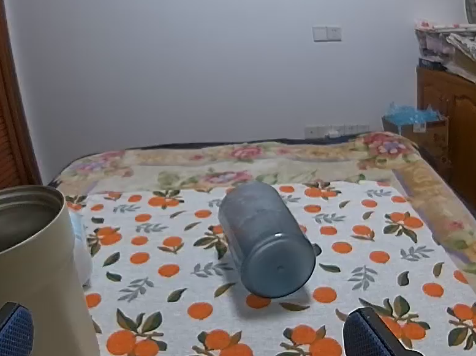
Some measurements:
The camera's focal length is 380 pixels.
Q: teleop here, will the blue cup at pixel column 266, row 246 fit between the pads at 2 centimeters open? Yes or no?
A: No
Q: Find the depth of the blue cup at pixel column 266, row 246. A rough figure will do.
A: The camera is 0.28 meters from the blue cup at pixel column 266, row 246.
